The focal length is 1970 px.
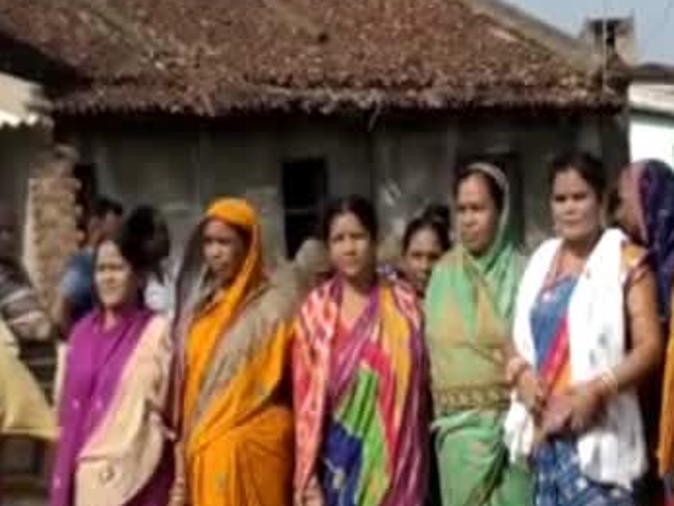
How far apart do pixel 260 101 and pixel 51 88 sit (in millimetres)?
2084

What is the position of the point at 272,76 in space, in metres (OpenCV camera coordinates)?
(-0.57, -1.55, 17.50)

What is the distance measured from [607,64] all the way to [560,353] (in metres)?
16.0

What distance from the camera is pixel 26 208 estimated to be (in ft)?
48.3

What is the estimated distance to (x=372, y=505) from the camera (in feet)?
19.3

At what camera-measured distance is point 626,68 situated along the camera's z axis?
21465 mm

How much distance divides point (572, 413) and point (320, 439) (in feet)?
2.79

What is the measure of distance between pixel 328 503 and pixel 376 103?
12.4m

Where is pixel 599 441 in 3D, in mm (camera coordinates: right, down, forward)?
(742, 531, 5530)

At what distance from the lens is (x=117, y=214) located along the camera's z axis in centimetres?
930

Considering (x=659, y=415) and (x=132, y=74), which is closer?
(x=659, y=415)

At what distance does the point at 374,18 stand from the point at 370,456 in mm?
15187

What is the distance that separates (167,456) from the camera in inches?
246

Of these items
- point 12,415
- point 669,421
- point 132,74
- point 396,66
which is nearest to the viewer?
point 669,421

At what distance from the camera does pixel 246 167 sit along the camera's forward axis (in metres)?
17.2

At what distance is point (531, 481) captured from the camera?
5.72m

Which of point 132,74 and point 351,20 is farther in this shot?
point 351,20

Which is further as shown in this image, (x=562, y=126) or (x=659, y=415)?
(x=562, y=126)

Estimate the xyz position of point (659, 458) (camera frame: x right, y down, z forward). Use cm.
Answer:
(93, 59, 562)

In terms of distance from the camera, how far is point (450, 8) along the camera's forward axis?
2215cm

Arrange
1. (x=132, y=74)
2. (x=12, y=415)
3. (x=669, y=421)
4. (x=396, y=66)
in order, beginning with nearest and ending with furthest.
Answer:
(x=669, y=421) < (x=12, y=415) < (x=132, y=74) < (x=396, y=66)

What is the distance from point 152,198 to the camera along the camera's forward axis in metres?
16.2

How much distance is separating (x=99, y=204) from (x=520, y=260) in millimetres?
4735
